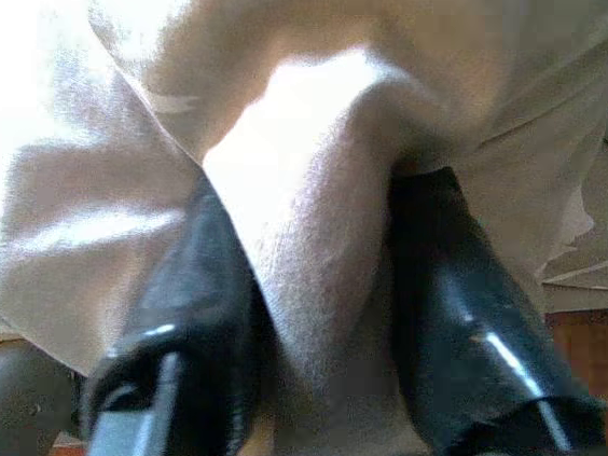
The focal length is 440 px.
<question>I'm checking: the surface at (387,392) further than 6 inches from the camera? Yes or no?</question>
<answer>no</answer>
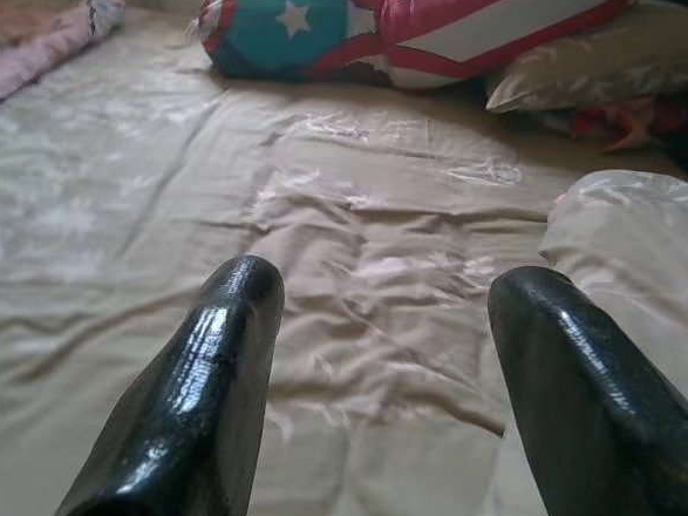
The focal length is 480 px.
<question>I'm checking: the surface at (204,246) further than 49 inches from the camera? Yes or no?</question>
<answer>no</answer>
